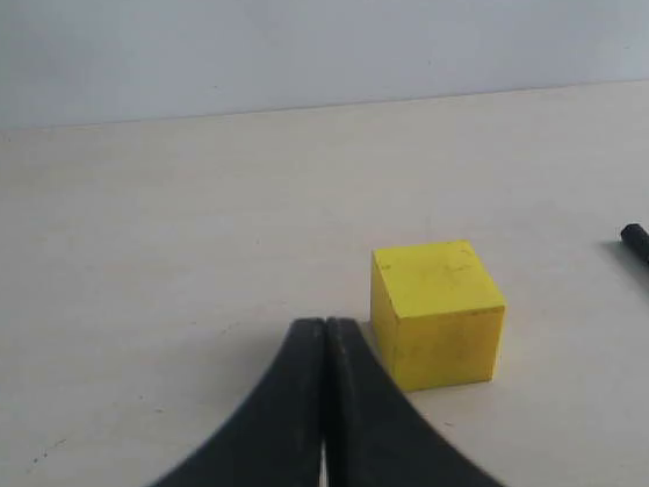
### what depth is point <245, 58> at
about 0.636 m

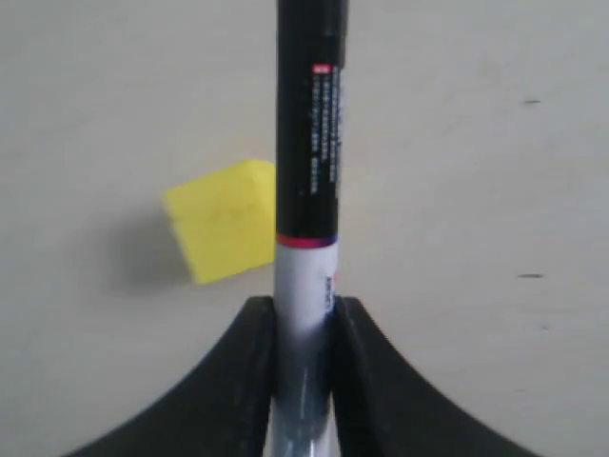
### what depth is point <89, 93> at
about 0.350 m

